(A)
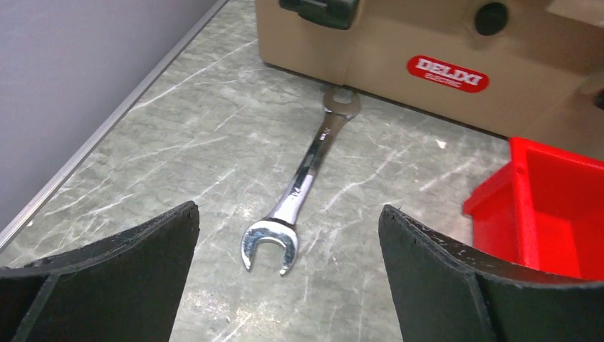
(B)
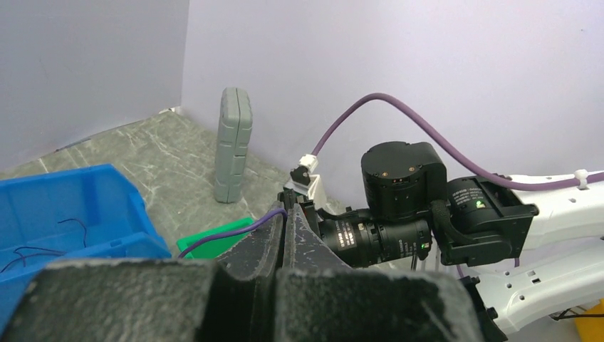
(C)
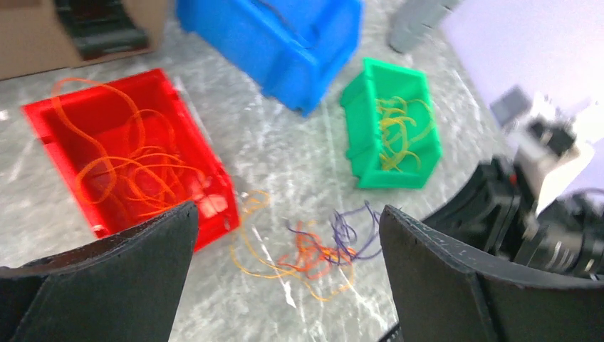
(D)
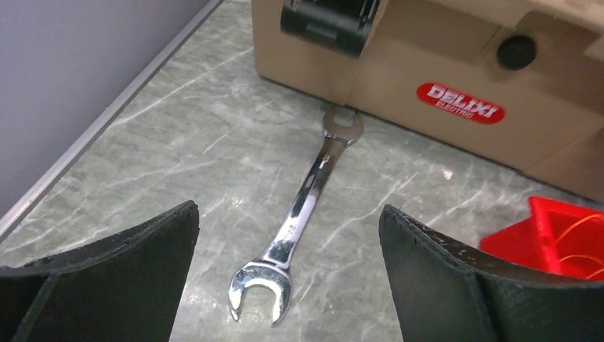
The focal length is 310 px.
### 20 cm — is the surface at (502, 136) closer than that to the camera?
No.

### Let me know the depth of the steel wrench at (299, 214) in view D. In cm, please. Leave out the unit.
26.8

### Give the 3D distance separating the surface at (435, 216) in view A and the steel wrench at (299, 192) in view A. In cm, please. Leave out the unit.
13.2

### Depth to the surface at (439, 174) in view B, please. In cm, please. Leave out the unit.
26.3

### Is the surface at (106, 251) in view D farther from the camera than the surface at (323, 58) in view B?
No.

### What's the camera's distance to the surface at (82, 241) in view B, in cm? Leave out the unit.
45.5

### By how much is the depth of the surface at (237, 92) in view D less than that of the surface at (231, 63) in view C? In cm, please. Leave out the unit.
10.5

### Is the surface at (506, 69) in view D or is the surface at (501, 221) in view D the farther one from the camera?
surface at (501, 221) in view D

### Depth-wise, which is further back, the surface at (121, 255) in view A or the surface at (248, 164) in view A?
surface at (248, 164) in view A

